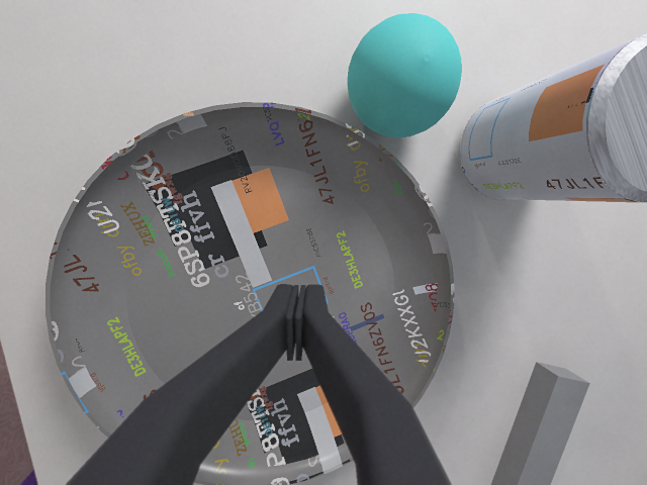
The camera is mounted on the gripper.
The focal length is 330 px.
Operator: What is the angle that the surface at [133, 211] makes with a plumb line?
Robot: 67°.
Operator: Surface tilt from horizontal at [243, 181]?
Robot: 0°.
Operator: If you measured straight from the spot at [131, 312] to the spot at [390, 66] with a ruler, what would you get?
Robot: 22.2 centimeters.
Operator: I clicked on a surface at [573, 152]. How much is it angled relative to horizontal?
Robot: 90°.
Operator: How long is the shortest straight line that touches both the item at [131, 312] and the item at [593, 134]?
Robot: 4.3 centimeters.
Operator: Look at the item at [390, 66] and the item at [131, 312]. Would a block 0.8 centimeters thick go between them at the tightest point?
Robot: No.
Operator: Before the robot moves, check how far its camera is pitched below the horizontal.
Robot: 78°.
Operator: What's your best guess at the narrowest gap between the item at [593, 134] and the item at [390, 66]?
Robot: 3.0 centimeters.
